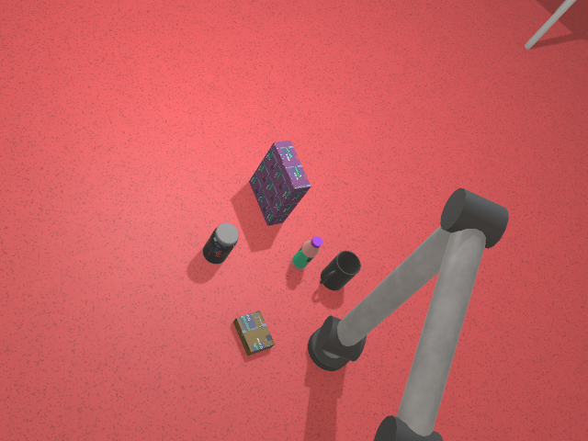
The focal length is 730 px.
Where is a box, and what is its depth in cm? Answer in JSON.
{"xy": [279, 183], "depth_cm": 202.2}
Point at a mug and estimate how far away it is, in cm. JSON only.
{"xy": [335, 275], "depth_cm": 204.0}
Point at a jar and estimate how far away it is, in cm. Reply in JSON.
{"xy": [220, 243], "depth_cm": 190.3}
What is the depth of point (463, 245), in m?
1.425
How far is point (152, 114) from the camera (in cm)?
216.0
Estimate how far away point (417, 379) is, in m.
1.369
